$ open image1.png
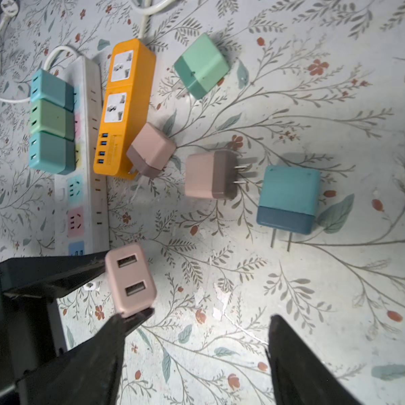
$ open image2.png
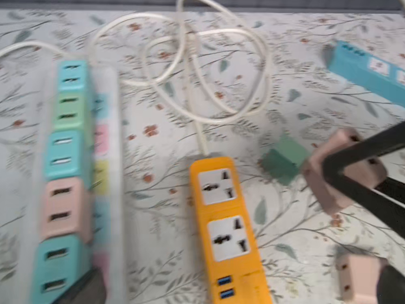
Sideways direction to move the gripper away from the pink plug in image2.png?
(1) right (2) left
(2) left
